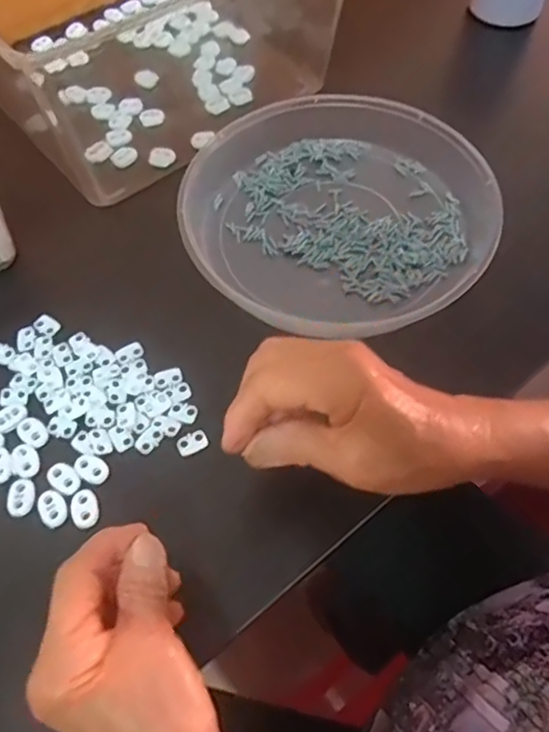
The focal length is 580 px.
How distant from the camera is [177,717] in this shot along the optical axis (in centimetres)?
23.9

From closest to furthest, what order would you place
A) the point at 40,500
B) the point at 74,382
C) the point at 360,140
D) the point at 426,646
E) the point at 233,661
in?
the point at 40,500 < the point at 74,382 < the point at 426,646 < the point at 360,140 < the point at 233,661

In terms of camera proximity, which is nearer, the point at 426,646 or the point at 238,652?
the point at 426,646

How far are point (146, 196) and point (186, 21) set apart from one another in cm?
26.3

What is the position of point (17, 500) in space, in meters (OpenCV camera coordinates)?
(-0.156, 0.081, 0.349)

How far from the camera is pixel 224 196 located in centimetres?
48.0

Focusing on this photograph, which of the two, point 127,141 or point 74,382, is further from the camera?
point 127,141

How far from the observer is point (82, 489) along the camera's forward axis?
353 mm

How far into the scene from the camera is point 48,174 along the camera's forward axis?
49.5 centimetres

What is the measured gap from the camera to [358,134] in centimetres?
50.3

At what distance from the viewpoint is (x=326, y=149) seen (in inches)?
19.87

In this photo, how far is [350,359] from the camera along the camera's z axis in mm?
254

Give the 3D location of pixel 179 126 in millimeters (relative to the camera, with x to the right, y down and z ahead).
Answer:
(-87, -220, 529)

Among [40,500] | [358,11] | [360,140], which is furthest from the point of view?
[358,11]

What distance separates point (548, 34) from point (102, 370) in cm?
65.7

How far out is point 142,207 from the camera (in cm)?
47.7

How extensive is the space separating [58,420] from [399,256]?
272 millimetres

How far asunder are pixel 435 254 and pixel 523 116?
0.450m

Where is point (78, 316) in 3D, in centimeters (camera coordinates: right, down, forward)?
(-14.4, -3.6, 42.3)

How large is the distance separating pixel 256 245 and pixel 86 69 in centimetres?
29.9

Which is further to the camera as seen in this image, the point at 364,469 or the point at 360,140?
the point at 360,140

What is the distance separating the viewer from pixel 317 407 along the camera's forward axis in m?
0.261

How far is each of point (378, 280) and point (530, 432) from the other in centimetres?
18.4
